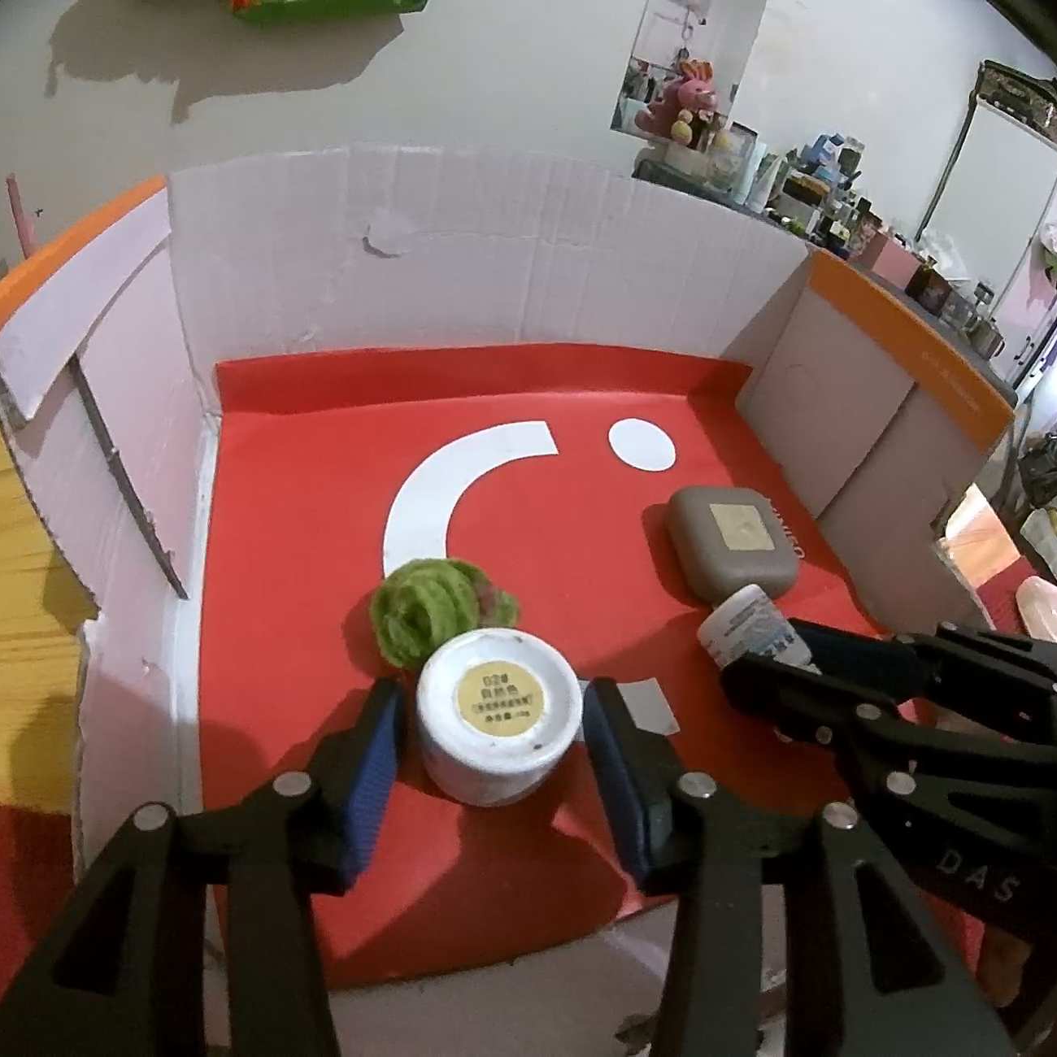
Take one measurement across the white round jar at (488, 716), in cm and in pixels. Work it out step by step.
Actual span ~ 3.4 cm
Opposite edges: (418, 720), (581, 713)
Span in the image = sqrt((581 - 418)**2 + (720 - 713)**2) = 163 px
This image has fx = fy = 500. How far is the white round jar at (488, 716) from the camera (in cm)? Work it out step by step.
Depth = focal length * actual span / span in the image = 500 * 3.4 / 163 = 10.4 cm
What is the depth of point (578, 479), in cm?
19.4
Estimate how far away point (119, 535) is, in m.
0.098
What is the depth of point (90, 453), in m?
0.083
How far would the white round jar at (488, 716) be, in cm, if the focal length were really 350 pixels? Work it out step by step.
Depth = focal length * actual span / span in the image = 350 * 3.4 / 163 = 7.3 cm
